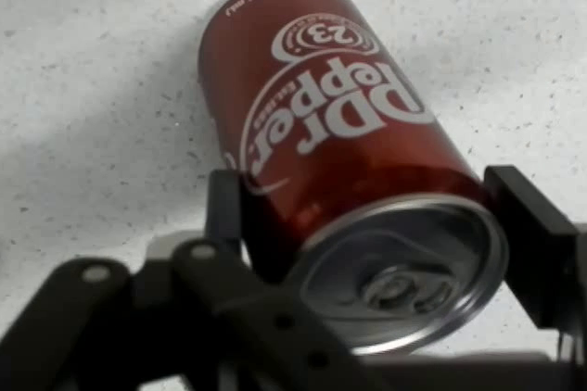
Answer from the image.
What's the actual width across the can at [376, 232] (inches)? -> about 1.9 inches
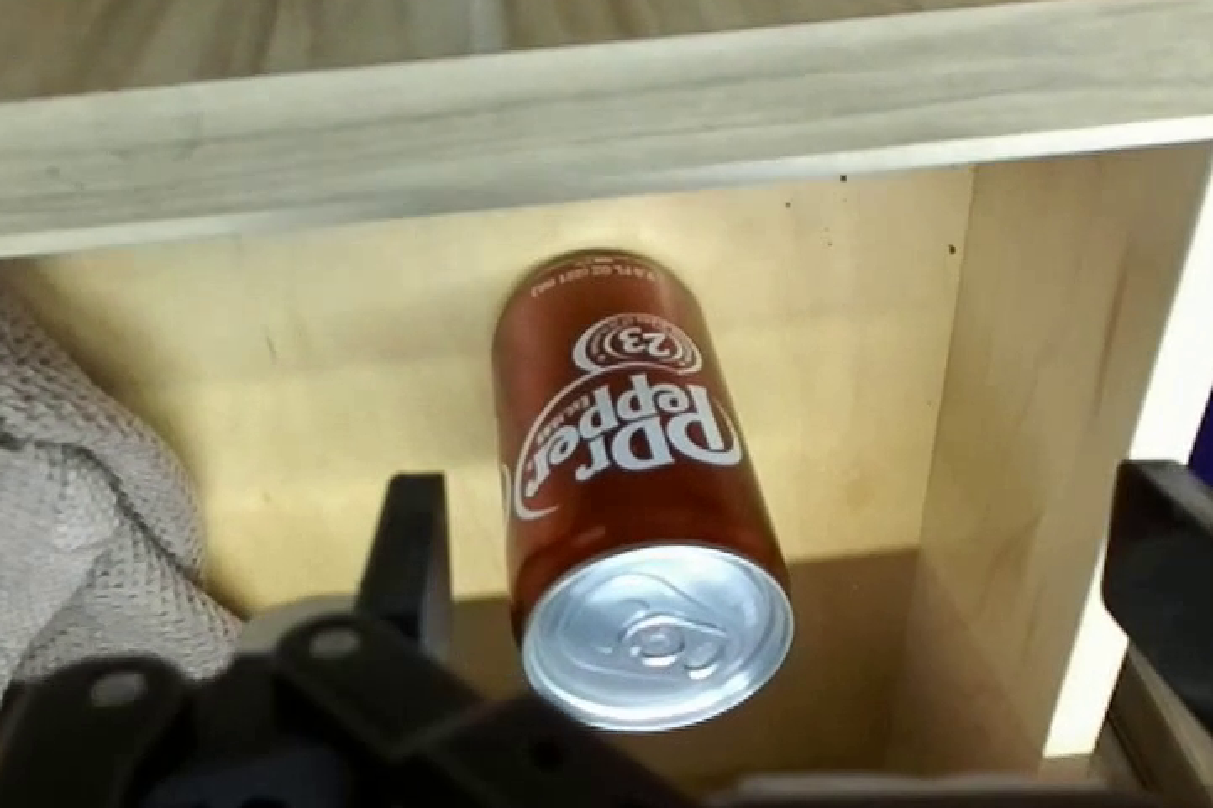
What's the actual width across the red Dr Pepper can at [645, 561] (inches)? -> about 2.0 inches
